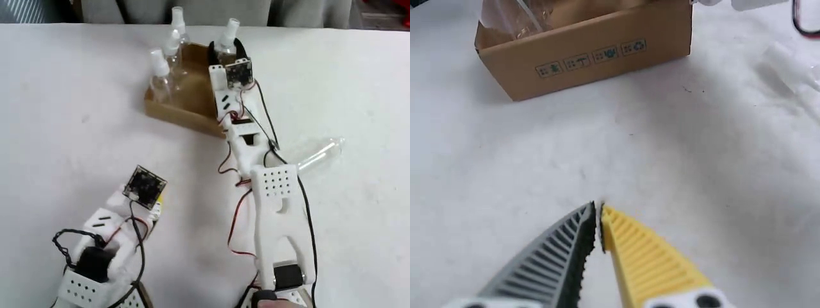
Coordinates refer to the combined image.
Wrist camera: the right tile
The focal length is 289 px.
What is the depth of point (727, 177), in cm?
19.4
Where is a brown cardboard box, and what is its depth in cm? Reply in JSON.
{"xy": [590, 54], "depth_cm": 25.3}
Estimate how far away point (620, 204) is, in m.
0.204
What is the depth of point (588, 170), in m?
0.226
